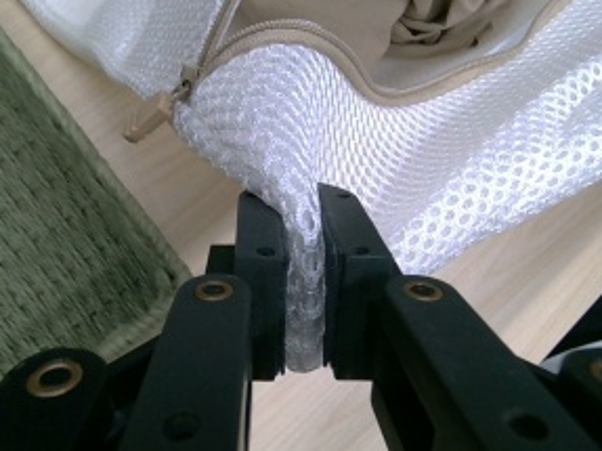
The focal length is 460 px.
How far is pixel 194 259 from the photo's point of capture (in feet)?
0.908

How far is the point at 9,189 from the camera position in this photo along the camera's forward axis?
254 mm

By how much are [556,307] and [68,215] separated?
0.329 m

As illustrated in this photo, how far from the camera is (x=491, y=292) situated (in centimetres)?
32.2

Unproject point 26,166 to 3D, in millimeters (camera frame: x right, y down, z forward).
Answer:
(-164, -35, 259)

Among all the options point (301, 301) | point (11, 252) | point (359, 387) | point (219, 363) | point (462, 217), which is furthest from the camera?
point (359, 387)

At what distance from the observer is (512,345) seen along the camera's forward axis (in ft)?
1.036

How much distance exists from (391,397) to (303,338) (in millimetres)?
26

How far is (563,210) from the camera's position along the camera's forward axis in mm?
350

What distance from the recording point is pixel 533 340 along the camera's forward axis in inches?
12.61

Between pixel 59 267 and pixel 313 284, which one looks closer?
pixel 313 284

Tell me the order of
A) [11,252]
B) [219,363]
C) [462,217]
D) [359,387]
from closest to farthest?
[219,363] → [462,217] → [11,252] → [359,387]

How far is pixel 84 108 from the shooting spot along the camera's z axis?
0.917 feet

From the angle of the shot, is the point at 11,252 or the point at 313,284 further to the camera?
the point at 11,252

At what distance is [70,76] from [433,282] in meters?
0.284

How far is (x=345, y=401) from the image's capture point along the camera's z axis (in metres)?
0.281

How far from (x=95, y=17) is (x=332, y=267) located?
0.915ft

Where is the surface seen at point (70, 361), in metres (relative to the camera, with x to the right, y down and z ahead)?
(-0.032, 0.019, 0.061)

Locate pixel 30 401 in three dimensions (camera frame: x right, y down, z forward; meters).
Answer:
(-0.034, 0.022, 0.054)

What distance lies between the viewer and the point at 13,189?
0.834 feet

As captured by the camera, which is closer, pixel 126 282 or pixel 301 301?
pixel 301 301

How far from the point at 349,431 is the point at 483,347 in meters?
0.237
